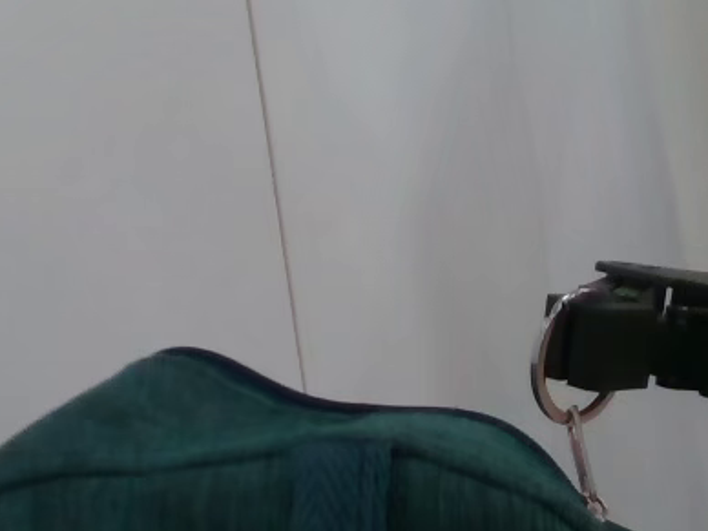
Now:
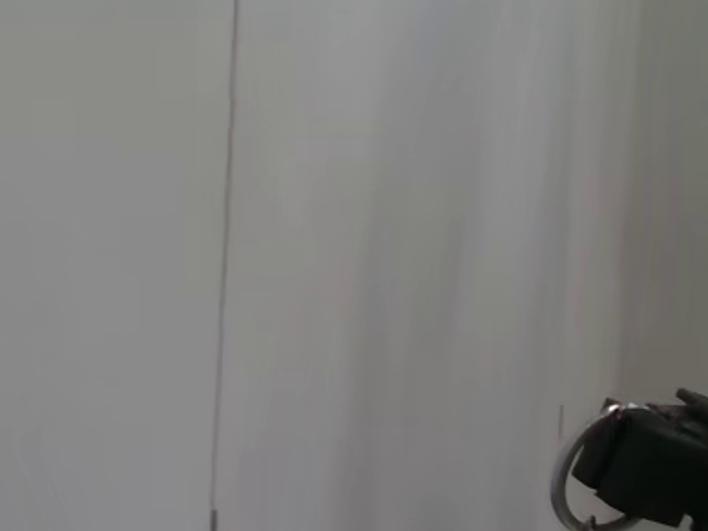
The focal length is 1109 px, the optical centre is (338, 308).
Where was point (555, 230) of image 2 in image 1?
[657, 221]
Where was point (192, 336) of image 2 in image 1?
[265, 345]
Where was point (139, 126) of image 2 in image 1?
[181, 179]
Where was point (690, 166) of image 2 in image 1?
out of view
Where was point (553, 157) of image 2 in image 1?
[637, 153]
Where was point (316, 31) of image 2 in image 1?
[338, 79]
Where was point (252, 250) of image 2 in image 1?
[311, 269]
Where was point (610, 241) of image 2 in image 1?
out of view
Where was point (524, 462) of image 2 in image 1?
[671, 445]
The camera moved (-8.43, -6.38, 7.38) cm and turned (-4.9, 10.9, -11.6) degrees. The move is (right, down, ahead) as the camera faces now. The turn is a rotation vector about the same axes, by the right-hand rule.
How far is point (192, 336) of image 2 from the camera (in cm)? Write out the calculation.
Same point in image 1: (265, 345)
Lens distortion: small
With the camera's turn undone = (265, 345) rotated by (4.9, -10.9, 11.6) degrees = (52, 212)
Parallax in x = 52 - 192 = -140 px
Pixels from centre = 52 - 338 = -286 px
Depth = (focal length × move right - pixels from centre × move ahead) / parallax = (1109 × (-8.43) - (-286) × 7.38) / (-140) = (-9348.87 - (-2110.68)) / (-140) = -7238.19 / (-140) = 51.7 cm
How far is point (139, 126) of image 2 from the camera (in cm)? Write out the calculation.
Same point in image 1: (181, 179)
Lens distortion: small
With the camera's turn undone = (181, 179) rotated by (4.9, -10.9, 11.6) degrees = (-4, 21)
Parallax in x = -4 - 139 = -143 px
Pixels from centre = -4 - 338 = -342 px
Depth = (focal length × move right - pixels from centre × move ahead) / parallax = (1109 × (-8.43) - (-342) × 7.38) / (-143) = (-9348.87 - (-2523.96)) / (-143) = -6824.91 / (-143) = 47.7 cm
